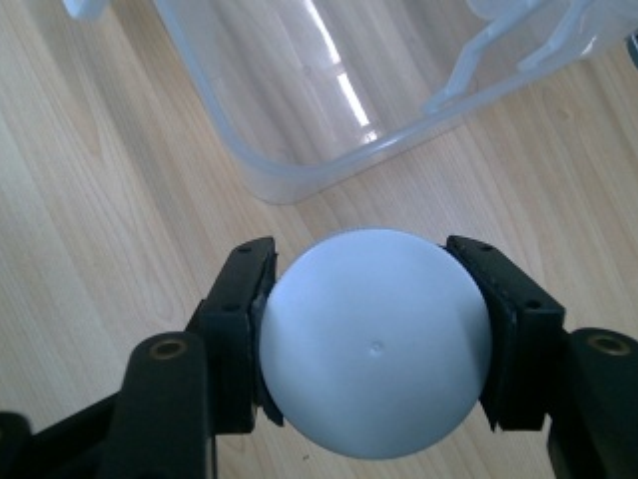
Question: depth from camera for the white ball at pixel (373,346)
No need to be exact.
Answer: 77 mm

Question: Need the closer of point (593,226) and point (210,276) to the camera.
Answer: point (210,276)

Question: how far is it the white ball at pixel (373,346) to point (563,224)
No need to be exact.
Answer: 277 mm

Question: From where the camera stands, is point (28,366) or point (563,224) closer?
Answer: point (28,366)

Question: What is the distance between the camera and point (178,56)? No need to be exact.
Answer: 270 mm

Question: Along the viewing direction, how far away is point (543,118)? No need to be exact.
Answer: 304 mm

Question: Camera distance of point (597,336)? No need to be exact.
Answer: 69 mm

